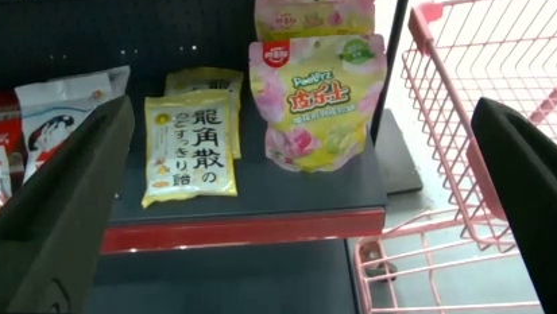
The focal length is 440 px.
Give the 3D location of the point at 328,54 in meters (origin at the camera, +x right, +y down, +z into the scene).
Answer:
(0.060, -0.127, 0.540)

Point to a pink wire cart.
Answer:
(538, 86)

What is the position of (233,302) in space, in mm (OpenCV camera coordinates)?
(-97, 306, 948)

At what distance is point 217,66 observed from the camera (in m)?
0.75

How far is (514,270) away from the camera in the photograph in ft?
3.79

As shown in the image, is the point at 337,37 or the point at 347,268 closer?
the point at 337,37

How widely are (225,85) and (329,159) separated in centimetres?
21.0

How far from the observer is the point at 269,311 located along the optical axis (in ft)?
3.08

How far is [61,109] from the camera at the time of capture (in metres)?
0.65

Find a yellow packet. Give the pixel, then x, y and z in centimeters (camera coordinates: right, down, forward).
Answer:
(190, 147), at (-13.0, -1.4, 64.0)

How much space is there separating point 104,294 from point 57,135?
1.470ft

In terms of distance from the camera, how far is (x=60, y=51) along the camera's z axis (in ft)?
2.35

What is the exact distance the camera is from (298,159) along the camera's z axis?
630mm

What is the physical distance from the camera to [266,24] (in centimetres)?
58.2

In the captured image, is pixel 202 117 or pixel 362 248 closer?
pixel 202 117

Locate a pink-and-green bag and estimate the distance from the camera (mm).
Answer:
(324,99), 560 mm

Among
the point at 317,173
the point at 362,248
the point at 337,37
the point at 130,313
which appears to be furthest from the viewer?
the point at 362,248

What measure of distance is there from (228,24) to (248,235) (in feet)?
1.10

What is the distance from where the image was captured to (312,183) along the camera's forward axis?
25.32 inches

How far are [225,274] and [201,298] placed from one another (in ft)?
0.23
